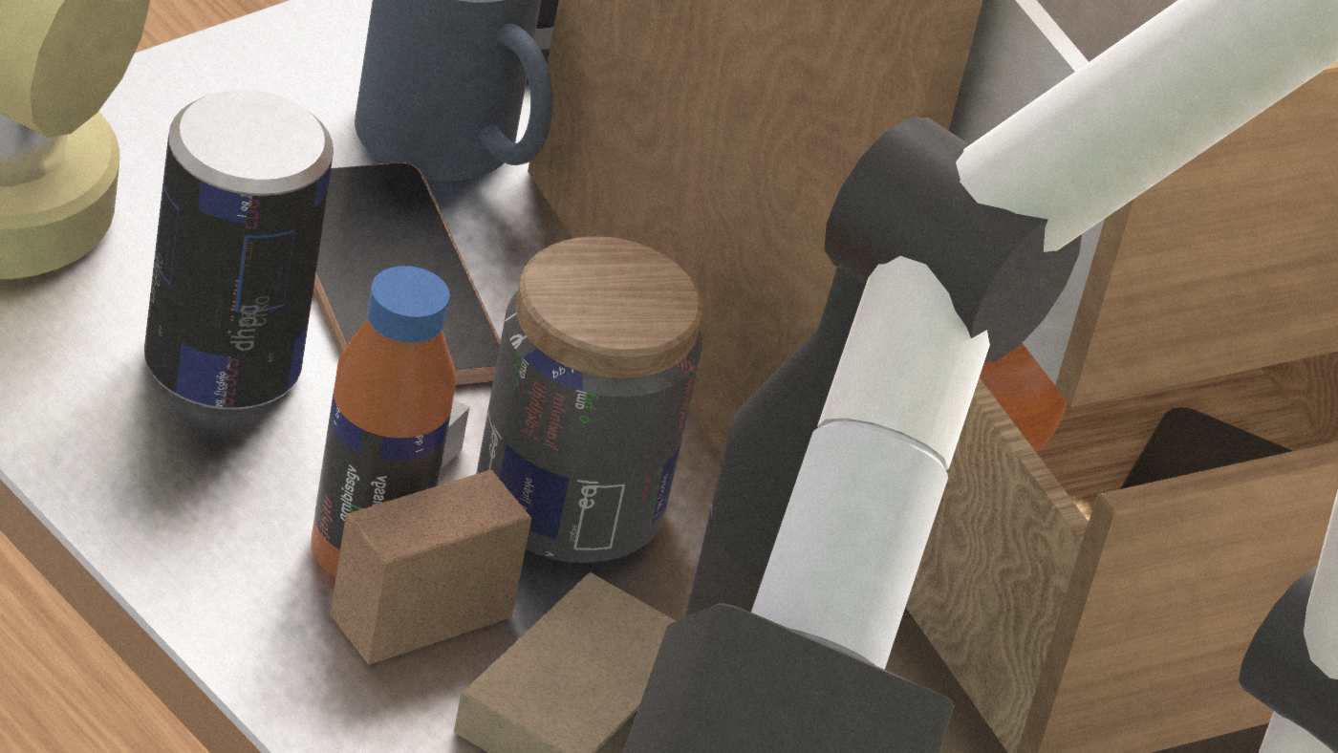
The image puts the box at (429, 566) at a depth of 1.63 meters.
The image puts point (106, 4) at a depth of 1.74 meters.
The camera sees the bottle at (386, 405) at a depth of 1.63 meters.
